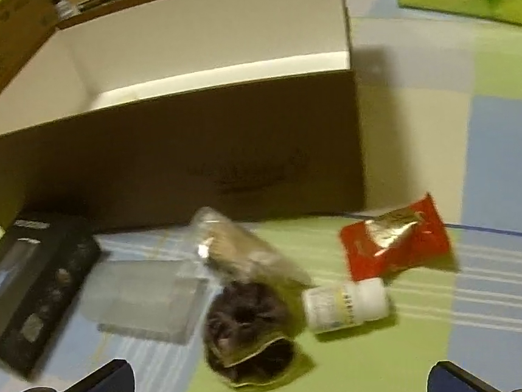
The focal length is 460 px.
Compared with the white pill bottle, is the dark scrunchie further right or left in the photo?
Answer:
Left
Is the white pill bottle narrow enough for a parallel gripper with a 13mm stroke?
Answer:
Nope
